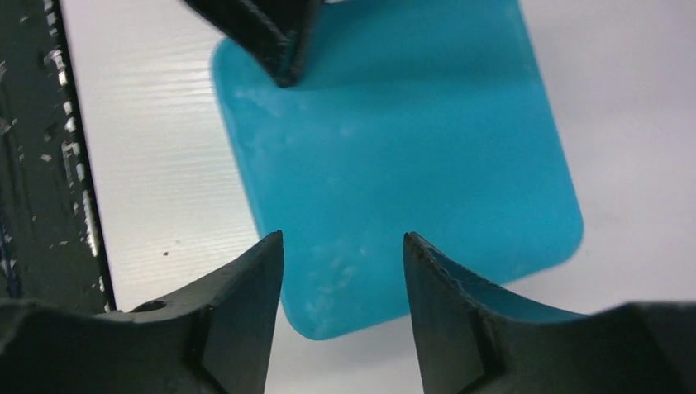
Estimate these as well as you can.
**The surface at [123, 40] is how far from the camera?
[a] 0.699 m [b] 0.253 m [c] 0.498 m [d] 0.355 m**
[b] 0.253 m

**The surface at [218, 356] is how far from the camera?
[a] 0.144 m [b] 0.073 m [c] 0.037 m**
[b] 0.073 m

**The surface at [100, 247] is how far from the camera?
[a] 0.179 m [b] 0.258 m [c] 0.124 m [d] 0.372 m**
[b] 0.258 m

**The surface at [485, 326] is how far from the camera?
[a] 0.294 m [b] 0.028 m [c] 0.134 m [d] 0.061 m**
[d] 0.061 m

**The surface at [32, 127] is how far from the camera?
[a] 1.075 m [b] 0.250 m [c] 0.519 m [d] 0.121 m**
[b] 0.250 m

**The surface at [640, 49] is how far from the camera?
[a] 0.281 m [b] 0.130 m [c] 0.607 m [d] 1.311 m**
[a] 0.281 m

